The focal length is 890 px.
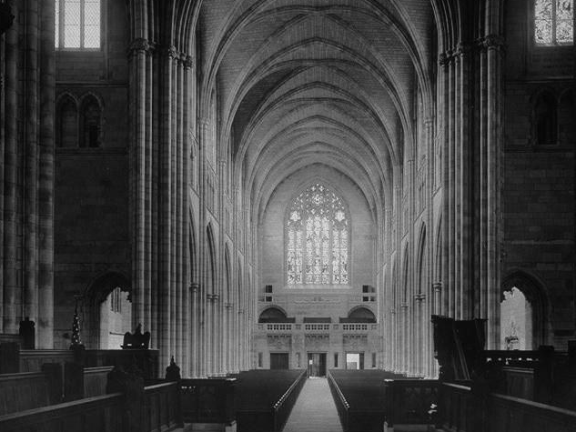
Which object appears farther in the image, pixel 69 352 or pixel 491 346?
pixel 491 346

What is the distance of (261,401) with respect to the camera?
21965mm

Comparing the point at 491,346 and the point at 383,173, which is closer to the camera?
the point at 491,346

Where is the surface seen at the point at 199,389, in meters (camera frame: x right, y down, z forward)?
(-1.71, 3.37, 17.19)

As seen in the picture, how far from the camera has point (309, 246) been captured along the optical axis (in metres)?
64.4

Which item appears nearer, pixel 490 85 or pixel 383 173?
pixel 490 85

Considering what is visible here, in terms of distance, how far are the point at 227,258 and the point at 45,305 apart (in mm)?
31319

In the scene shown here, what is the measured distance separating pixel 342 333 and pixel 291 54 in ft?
79.4

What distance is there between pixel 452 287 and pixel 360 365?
36399 mm

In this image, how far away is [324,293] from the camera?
63.2 m

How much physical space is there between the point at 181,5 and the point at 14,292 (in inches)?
625

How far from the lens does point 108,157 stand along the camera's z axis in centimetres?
2761

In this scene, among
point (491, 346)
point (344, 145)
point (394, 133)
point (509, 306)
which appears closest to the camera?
point (491, 346)

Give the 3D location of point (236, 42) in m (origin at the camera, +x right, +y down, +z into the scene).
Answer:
(-2.28, -7.63, 38.98)

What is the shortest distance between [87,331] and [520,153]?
14.4 meters

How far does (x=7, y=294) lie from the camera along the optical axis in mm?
14383

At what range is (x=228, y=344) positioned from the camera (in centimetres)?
4747

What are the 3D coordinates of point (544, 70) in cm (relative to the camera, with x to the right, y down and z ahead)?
(794, -450, 2744)

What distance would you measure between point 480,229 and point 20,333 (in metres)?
15.5

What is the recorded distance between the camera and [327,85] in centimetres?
4703

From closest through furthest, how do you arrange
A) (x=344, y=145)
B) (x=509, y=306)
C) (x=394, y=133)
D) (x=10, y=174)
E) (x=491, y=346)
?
(x=10, y=174), (x=491, y=346), (x=509, y=306), (x=394, y=133), (x=344, y=145)

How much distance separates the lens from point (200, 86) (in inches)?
1382

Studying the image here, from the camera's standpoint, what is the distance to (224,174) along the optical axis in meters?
43.2
